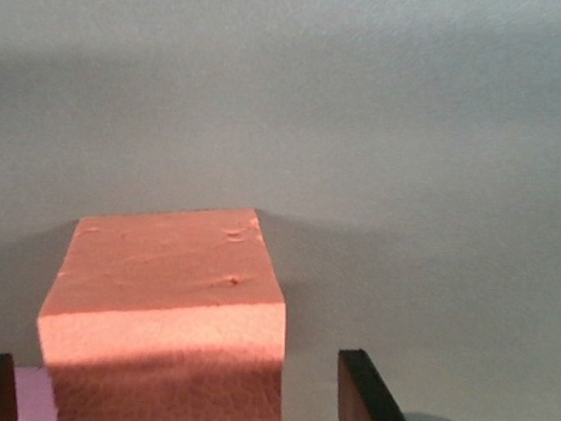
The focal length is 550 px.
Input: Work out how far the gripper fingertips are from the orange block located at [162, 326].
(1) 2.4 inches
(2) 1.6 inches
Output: (2)
